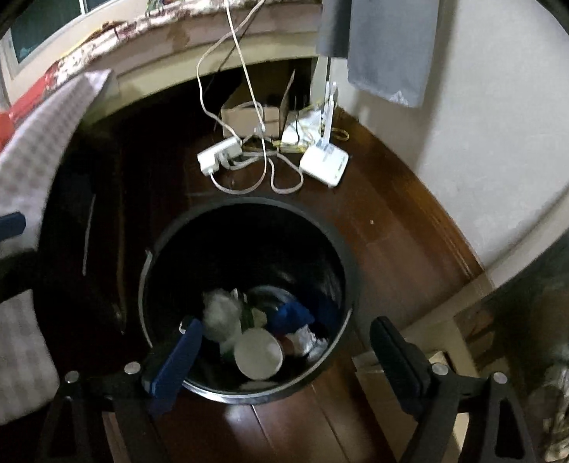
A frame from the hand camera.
how far away is the round black trash bin located at column 332, row 234 from the camera in this shot
(in centimetres) No need to be exact.

26 cm.

how far away is the surface at column 243, row 338 from the camera in this shot
(in centimetres) No need to be exact.

29 cm.

how far away is the surface at column 369, row 122 from the camera in this shot
(in centimetres) No need to be exact.

65 cm.

how far away is the surface at column 241, row 134 from the camera in this shot
(in centimetres) No need to be exact.

73 cm.

how far away is the surface at column 248, row 58 from the camera in this shot
(in centimetres) No need to be exact.

57 cm.

how far away is the surface at column 456, row 391 from the camera in this shot
(in centimetres) No need to be exact.

5 cm.

